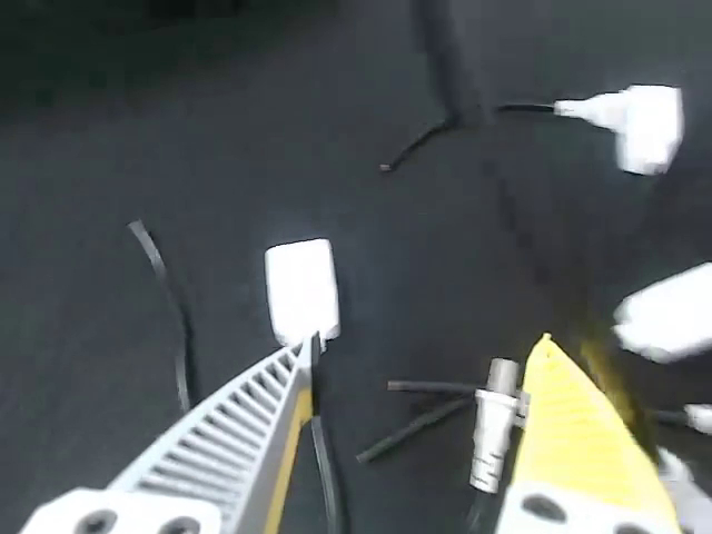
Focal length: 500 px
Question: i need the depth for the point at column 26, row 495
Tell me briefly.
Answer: 213mm from the camera.

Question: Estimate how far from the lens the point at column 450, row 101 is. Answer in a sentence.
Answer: The camera is 329mm from the point at column 450, row 101.

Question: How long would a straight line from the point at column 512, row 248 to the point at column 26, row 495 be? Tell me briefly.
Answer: approx 253mm

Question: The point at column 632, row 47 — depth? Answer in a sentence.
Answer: The camera is 348mm from the point at column 632, row 47.

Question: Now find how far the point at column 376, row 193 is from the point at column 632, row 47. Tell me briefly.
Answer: Approximately 216mm.

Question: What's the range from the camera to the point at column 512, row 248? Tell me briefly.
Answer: Roughly 268mm.

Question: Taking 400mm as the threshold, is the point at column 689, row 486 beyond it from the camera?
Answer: no

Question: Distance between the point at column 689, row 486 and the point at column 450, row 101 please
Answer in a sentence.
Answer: I get 242mm.

